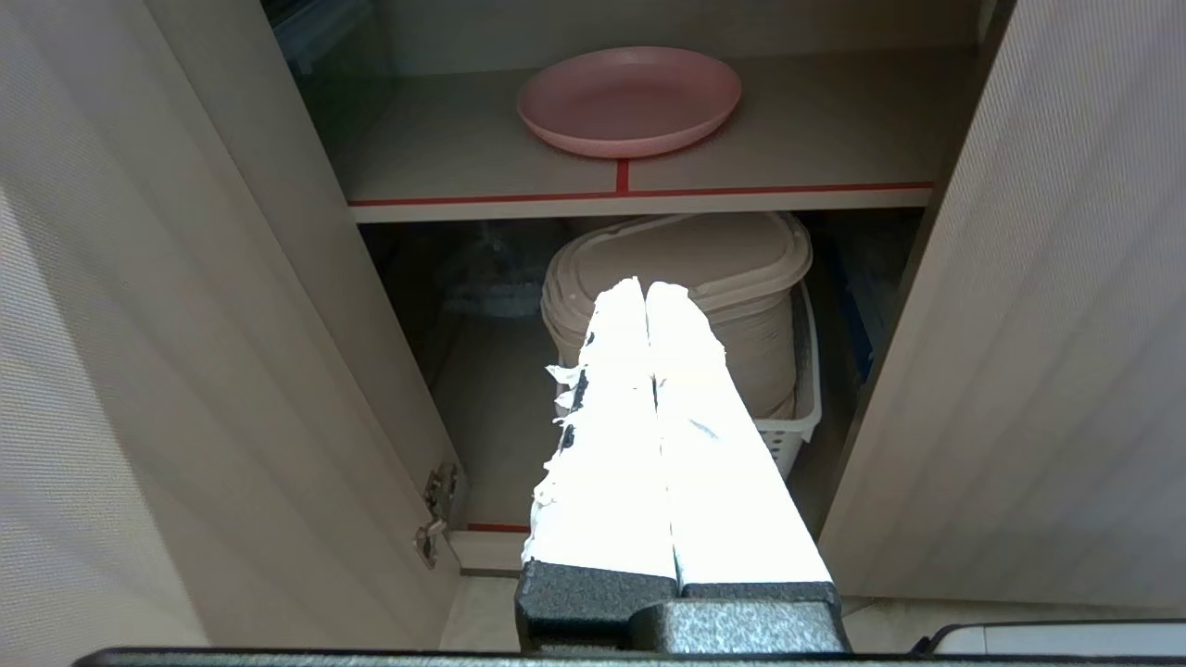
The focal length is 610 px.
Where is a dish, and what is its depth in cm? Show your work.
Pixel: (630, 100)
Opposite edges: (517, 103), (738, 103)
Apparent size = 738 - 517 = 221 px
Actual size ≈ 19.5 cm
Depth = focal length × actual size / apparent size = 610 × 19.5 / 221 = 53.8 cm
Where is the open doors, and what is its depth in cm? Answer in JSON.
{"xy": [1038, 325], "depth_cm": 36.8}
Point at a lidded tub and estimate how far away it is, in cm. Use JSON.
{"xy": [686, 270], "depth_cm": 53.6}
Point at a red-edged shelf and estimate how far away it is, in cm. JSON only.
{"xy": [639, 195], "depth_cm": 46.5}
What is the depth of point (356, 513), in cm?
49.3
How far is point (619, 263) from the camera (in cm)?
55.3
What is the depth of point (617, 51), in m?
0.604
